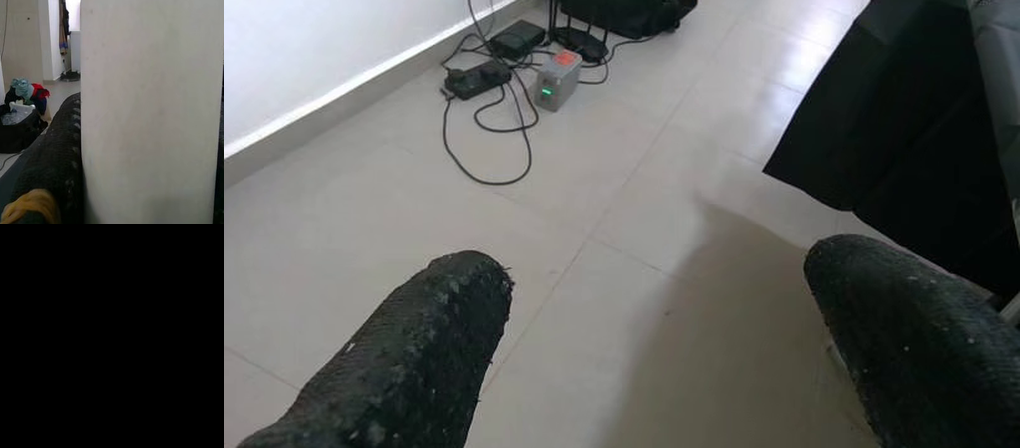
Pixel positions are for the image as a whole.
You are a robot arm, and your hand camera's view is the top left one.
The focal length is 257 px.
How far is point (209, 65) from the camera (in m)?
0.056
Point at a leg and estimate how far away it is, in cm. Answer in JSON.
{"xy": [154, 71], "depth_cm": 5.4}
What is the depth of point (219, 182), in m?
0.059
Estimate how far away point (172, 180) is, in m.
0.056
